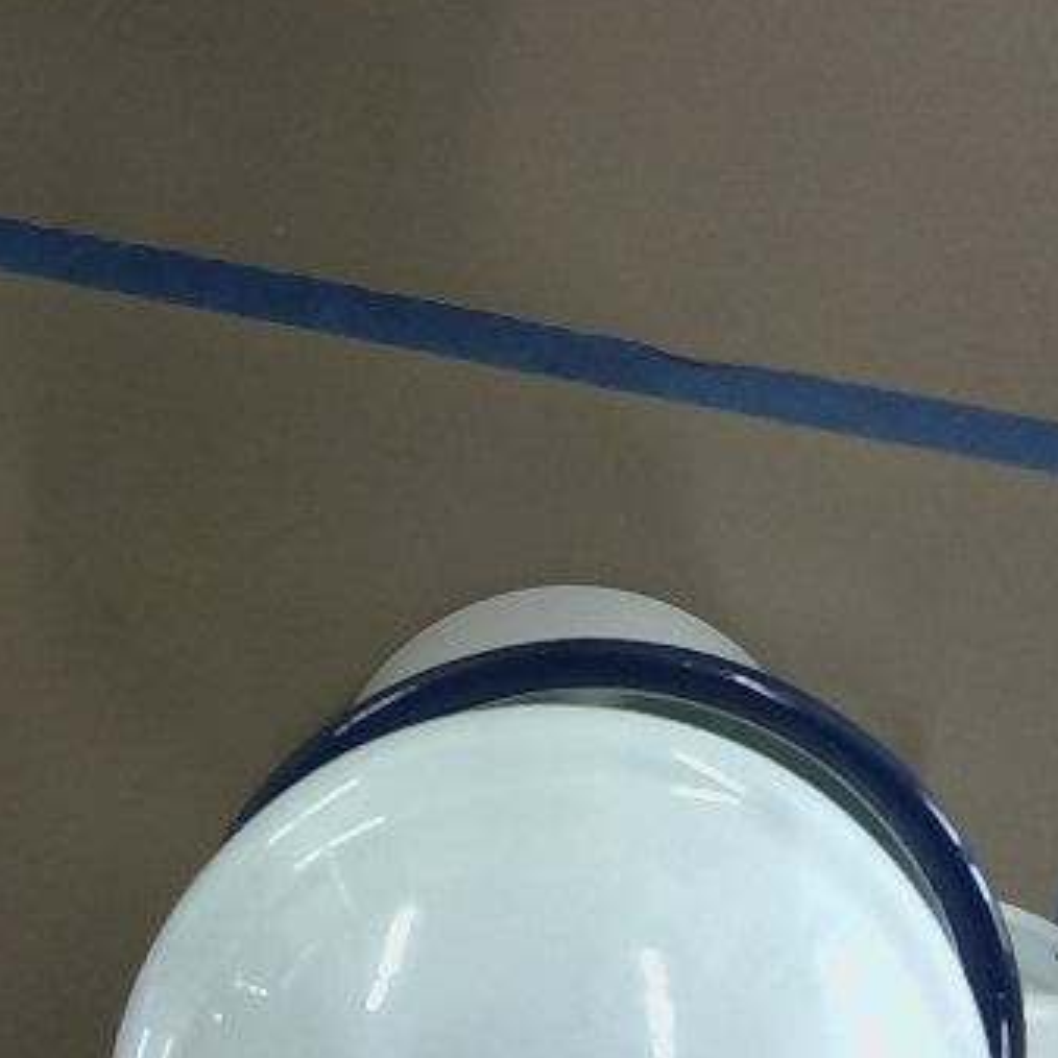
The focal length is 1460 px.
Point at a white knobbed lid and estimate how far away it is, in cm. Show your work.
Position in the image: (583, 934)
Edges: (139, 984), (965, 984)
Size in pixels = 965 - 139 = 826 px
Physical size ≈ 9.2 cm
Distance = focal length * physical size / size in pixels = 1460 * 9.2 / 826 = 16.3 cm
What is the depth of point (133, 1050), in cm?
16.2
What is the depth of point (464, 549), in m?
0.280
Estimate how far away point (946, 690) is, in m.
0.280
